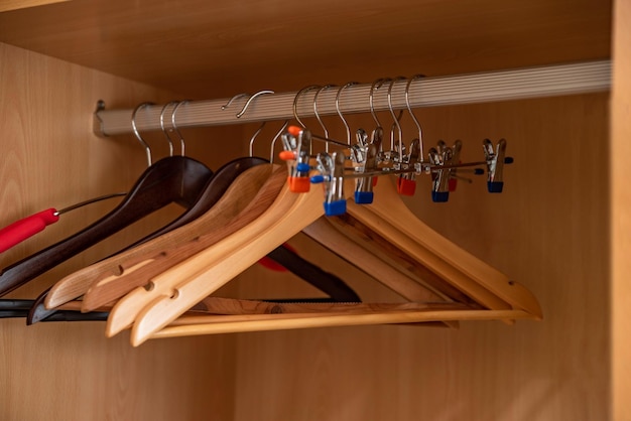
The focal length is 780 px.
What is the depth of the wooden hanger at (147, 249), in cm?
98.7
